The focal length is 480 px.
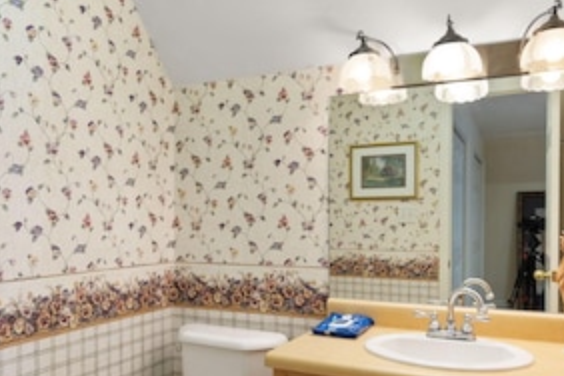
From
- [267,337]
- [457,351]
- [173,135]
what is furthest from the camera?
[173,135]

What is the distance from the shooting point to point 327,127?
6.73 feet

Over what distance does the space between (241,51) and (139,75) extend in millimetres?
460

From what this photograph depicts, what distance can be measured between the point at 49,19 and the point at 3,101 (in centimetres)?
37

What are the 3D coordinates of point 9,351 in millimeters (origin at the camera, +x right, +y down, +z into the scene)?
(-900, 542, 1518)

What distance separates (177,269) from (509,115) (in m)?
1.58

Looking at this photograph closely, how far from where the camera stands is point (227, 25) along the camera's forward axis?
2.09 metres

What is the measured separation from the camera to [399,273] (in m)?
1.90

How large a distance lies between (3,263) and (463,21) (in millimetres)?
1798

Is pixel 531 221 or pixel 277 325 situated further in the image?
pixel 277 325

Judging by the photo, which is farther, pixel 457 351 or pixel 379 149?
pixel 379 149

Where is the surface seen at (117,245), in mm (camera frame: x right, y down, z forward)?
(-693, 249, 1983)

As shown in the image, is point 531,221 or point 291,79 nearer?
point 531,221

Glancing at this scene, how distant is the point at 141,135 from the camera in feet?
7.03

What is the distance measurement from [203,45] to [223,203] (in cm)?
70

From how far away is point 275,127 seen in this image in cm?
214

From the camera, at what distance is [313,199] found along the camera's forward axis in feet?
6.76

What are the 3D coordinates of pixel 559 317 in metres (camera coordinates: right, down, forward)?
(0.94, 0.45, 1.62)

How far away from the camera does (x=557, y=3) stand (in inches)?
66.9

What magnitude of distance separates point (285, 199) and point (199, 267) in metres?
0.55

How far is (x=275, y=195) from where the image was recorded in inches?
83.9

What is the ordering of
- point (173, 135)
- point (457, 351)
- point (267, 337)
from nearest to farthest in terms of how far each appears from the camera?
point (457, 351)
point (267, 337)
point (173, 135)

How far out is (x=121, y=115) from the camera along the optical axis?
2.04 meters
